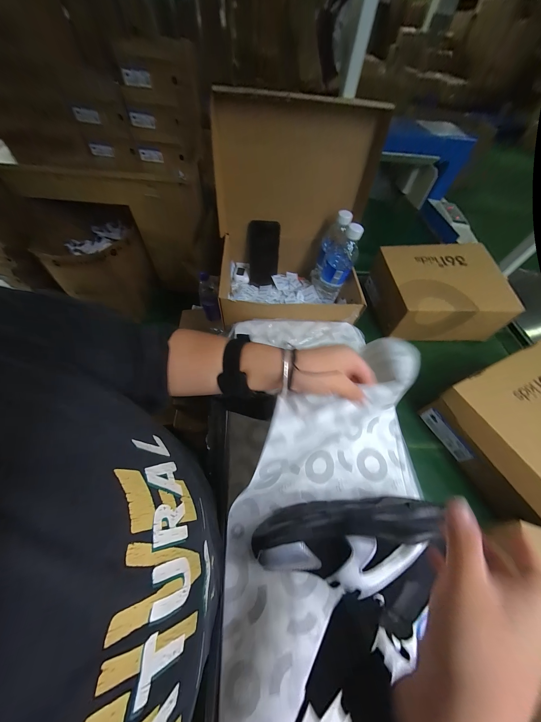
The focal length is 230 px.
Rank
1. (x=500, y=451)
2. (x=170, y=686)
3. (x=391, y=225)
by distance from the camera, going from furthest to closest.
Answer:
(x=391, y=225) > (x=500, y=451) > (x=170, y=686)

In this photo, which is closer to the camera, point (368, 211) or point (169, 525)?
point (169, 525)

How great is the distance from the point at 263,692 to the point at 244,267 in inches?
28.87

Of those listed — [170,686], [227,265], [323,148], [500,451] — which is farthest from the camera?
[227,265]

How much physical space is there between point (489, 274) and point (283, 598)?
745mm

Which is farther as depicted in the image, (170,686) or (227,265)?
(227,265)

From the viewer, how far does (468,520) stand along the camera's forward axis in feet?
0.54

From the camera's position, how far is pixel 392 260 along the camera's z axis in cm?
57.6

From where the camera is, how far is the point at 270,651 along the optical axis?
9.96 inches

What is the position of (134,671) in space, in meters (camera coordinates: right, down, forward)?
(-0.070, 0.161, 0.119)

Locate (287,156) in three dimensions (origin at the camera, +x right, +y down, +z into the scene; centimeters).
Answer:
(3.9, -45.9, 51.4)

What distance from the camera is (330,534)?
23.8 cm

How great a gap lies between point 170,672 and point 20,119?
4.946ft

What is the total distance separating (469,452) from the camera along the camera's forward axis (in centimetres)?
43.6

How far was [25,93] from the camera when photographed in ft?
2.49

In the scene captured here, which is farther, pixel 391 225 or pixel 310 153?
pixel 391 225

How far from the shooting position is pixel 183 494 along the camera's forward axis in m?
0.19

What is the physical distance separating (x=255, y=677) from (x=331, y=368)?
0.34 m

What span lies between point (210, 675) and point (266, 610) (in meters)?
0.07

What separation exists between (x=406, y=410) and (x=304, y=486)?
1.056 ft

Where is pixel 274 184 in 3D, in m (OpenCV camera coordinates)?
(0.010, -0.455, 0.589)

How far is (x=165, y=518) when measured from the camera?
0.541 feet

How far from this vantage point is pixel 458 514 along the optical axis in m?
0.17
